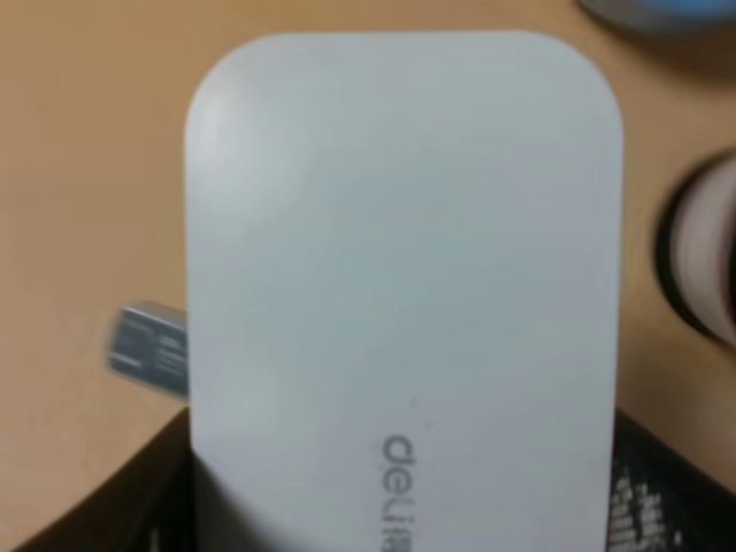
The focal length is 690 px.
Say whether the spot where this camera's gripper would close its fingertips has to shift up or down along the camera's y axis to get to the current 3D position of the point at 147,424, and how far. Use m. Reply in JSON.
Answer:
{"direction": "down", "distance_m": 0.036}

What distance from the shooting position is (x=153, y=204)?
0.311m

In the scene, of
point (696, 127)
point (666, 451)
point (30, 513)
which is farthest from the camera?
point (696, 127)

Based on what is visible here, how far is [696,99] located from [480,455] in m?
0.232

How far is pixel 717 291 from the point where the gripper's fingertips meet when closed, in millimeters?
169

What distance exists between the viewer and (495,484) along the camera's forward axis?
10.4 cm

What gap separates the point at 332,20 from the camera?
29.4cm

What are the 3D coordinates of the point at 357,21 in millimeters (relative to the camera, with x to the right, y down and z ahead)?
(-3, -109, 293)

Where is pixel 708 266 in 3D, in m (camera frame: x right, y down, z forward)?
(0.119, -0.005, 0.242)

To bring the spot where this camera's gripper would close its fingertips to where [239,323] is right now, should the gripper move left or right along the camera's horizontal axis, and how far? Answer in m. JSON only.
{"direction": "left", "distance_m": 0.023}

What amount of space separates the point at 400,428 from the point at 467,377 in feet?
0.041

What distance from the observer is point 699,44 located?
27.7 centimetres

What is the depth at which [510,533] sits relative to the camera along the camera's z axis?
0.344 ft

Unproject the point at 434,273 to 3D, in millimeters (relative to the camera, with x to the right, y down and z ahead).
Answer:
(10, -1, 101)

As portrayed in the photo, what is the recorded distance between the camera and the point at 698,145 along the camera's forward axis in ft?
0.920

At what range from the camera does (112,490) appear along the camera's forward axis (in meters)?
0.103

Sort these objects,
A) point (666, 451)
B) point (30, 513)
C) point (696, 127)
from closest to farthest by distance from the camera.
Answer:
point (30, 513) → point (666, 451) → point (696, 127)

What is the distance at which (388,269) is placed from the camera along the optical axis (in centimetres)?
10.1

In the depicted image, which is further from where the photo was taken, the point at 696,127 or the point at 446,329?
the point at 696,127

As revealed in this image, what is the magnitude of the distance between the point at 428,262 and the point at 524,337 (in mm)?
18

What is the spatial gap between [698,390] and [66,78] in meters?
0.303

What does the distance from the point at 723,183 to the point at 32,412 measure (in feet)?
1.017

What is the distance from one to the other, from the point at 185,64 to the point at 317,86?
0.226m

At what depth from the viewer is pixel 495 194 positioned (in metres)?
0.099

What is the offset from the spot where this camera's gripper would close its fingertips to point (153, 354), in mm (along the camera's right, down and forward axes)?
(-100, 3, 192)

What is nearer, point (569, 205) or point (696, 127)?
point (569, 205)

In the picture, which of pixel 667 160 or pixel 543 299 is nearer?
pixel 543 299
